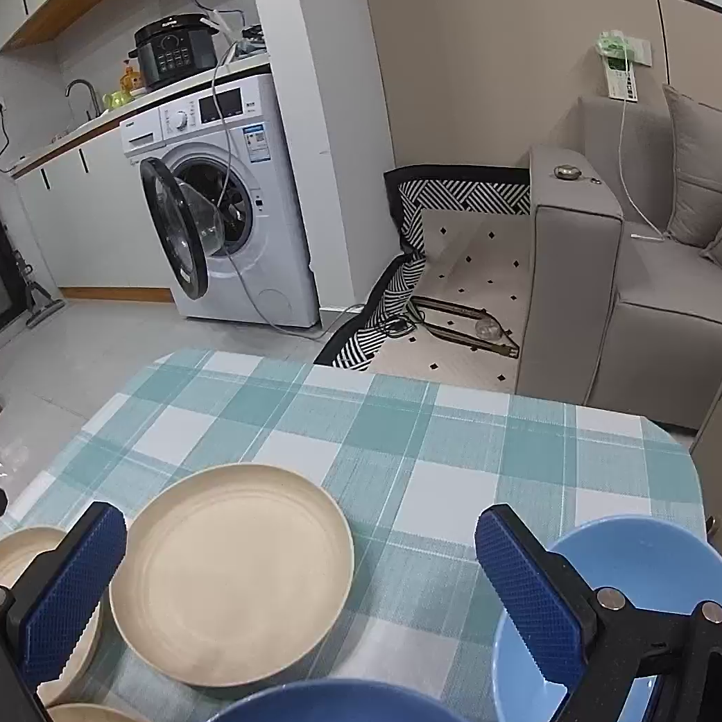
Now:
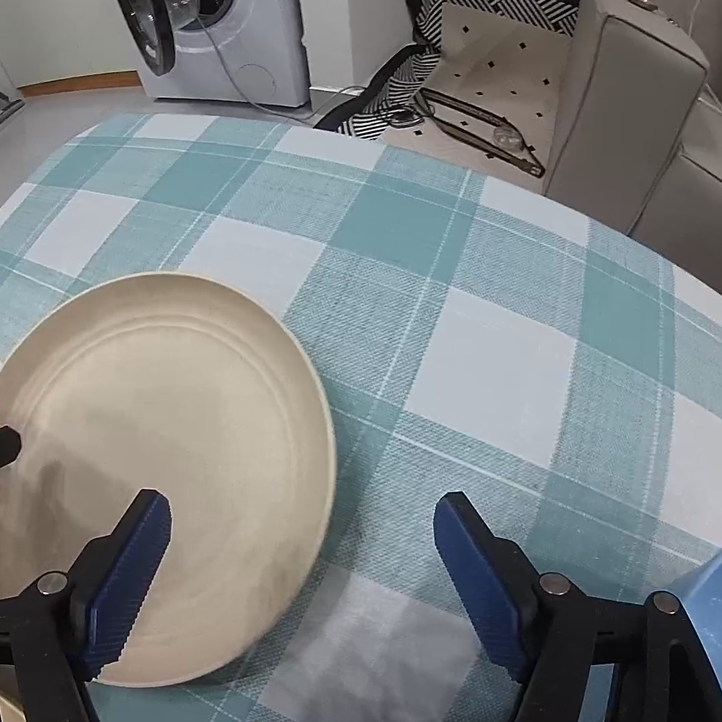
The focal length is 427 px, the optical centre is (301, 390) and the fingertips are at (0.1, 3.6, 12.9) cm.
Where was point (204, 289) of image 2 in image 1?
[273, 473]
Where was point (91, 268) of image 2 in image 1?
[189, 459]
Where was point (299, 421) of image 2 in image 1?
[334, 539]
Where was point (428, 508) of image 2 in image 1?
[412, 577]
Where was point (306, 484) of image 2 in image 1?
[338, 572]
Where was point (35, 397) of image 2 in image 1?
[160, 536]
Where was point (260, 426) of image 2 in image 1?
[312, 543]
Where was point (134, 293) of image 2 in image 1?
[230, 474]
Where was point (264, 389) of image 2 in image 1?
[312, 526]
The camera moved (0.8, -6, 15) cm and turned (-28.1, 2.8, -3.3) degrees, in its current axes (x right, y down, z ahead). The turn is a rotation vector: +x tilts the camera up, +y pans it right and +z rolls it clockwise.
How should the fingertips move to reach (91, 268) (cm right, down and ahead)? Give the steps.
Match in image 1: (189, 459)
Lens distortion: too large to triangulate
Estimated depth ~ 25.5 cm
Right of the camera ~ -14.2 cm
Down from the camera ~ -8.3 cm
From the fingertips = (right, down, depth) - fingertips = (-14.2, -8.3, 25.5) - (0.1, 3.6, 12.9) = (-14.3, -11.9, 12.6) cm
Is that point where the fingertips would close? no
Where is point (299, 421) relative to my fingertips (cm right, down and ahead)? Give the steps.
Match in image 1: (334, 539)
Lens distortion: too large to triangulate
Estimated depth ~ 17.8 cm
Right of the camera = (x - centre x) * depth / focal length = (299 - 301) * 17.8 / 427 = -0.1 cm
Down from the camera = (y - centre y) * depth / focal length = (421 - 390) * 17.8 / 427 = 1.3 cm
From the fingertips = (right, down, depth) - fingertips = (-0.1, 1.3, 17.8) - (0.1, 3.6, 12.9) = (-0.2, -2.3, 4.9) cm
Is that point where the fingertips would close? no
